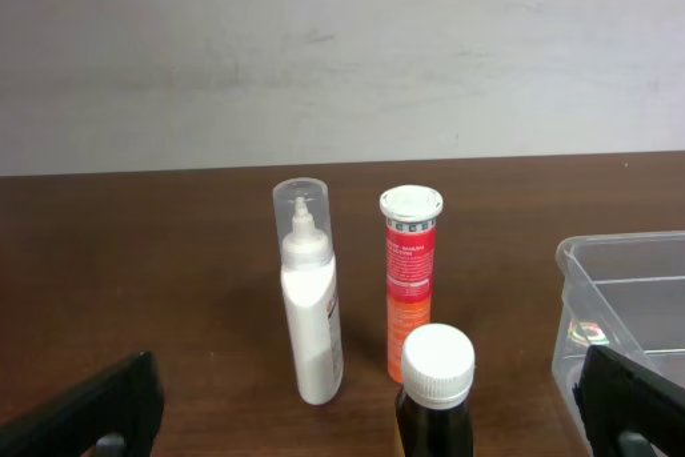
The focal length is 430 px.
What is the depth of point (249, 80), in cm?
56.6
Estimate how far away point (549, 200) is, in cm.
51.6
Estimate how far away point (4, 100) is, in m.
0.567
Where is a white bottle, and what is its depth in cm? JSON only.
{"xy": [309, 281], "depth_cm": 24.1}
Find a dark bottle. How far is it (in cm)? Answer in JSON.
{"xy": [436, 365], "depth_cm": 17.2}
